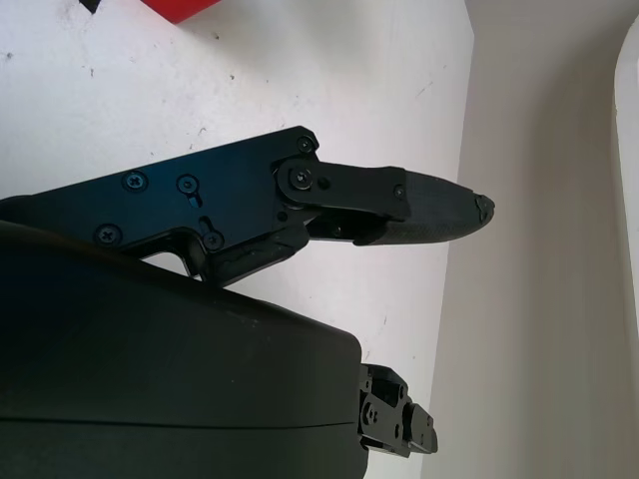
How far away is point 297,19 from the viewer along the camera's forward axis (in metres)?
0.319

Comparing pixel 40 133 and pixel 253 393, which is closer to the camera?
pixel 253 393

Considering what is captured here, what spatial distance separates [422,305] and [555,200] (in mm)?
344

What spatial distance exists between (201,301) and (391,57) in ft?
1.590

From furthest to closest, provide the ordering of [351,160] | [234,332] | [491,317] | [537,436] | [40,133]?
[491,317]
[537,436]
[351,160]
[40,133]
[234,332]

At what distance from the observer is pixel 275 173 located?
0.089 metres

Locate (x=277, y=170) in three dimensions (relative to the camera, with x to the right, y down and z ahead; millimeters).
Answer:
(-11, -16, 88)

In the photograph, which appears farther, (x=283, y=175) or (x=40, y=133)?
(x=40, y=133)

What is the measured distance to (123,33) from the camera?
0.197 m

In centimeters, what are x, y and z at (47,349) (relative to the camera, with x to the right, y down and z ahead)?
(-3.5, 1.4, 4.9)

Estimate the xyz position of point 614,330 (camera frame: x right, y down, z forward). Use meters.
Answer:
(0.426, 0.134, 0.577)

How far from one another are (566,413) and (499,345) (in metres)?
0.127

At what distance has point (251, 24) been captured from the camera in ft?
0.901

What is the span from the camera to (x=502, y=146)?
0.782m

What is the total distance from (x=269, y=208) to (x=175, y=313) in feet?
0.110

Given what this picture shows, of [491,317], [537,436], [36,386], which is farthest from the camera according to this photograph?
[491,317]

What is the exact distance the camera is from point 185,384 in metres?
0.061

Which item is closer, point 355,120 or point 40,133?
point 40,133

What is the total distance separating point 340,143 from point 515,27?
2.403 feet

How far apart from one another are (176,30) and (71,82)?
0.242ft

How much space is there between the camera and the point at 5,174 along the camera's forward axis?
0.513 ft

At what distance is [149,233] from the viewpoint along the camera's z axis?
0.075 metres

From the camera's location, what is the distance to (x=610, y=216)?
647mm
